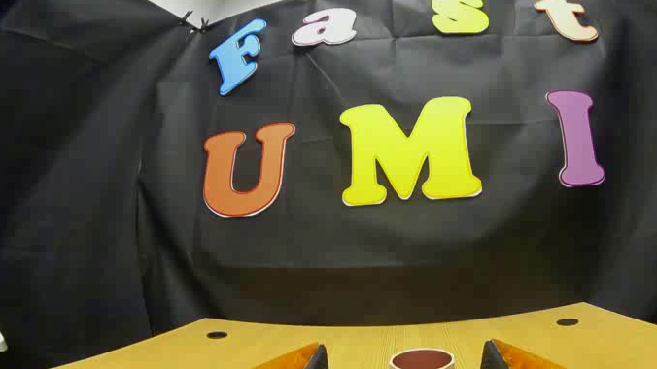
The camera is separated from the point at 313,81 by 84.1 cm.
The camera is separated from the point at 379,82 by 78.3 cm.
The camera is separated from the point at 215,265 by 78.7 cm.
